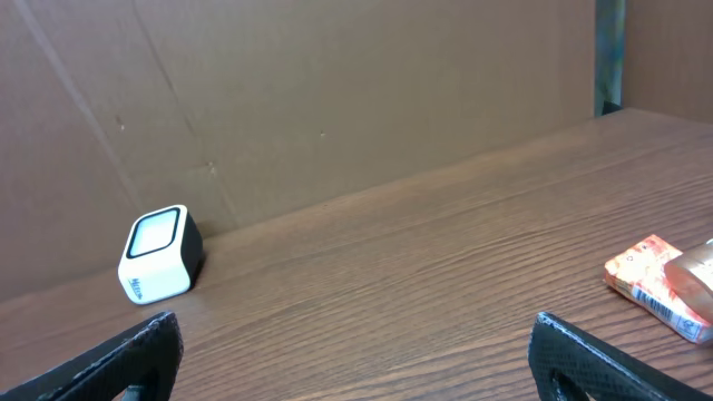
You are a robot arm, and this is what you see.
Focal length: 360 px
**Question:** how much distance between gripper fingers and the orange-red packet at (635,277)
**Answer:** The gap is 11.1 in.

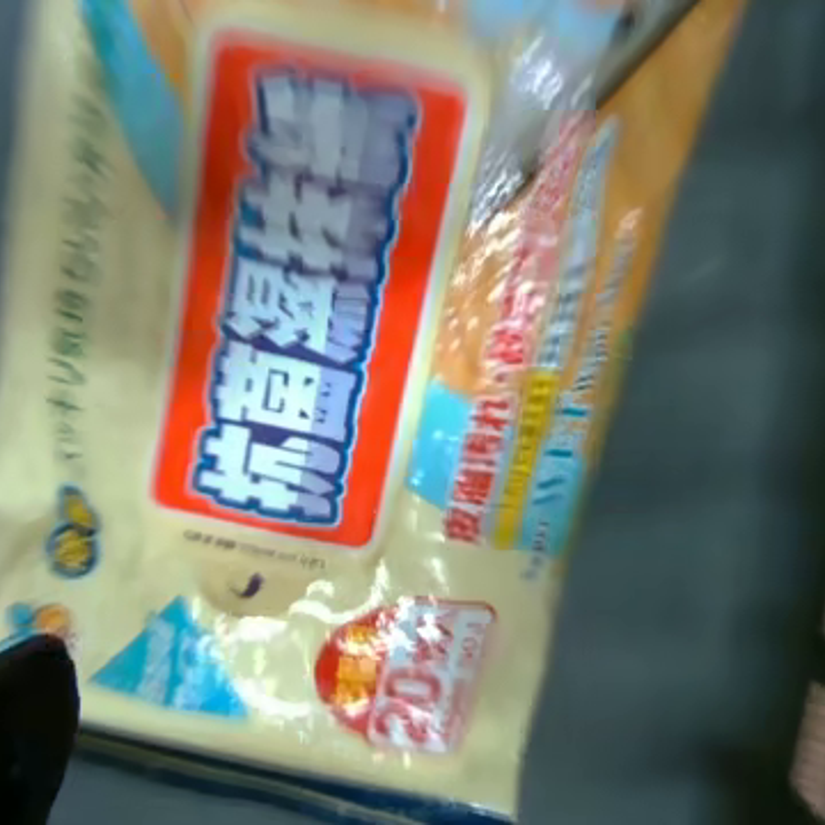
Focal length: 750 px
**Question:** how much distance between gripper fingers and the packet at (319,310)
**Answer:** The gap is 2.7 in.

